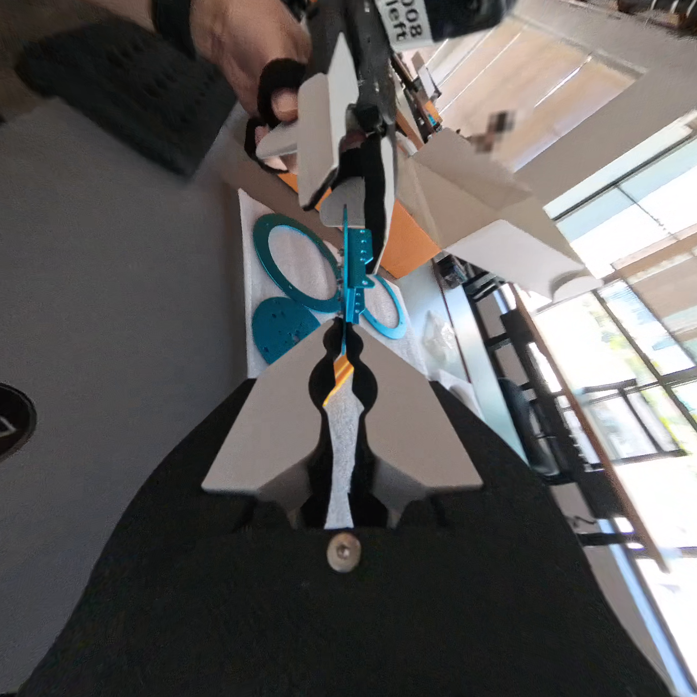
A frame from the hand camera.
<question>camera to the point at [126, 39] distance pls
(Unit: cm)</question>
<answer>23.8 cm</answer>
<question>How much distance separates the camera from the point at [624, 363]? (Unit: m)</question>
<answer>2.853 m</answer>
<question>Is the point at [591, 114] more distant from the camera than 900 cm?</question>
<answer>no</answer>
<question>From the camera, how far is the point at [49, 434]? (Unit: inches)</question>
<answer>4.9 in</answer>
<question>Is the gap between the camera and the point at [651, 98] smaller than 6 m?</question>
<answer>yes</answer>
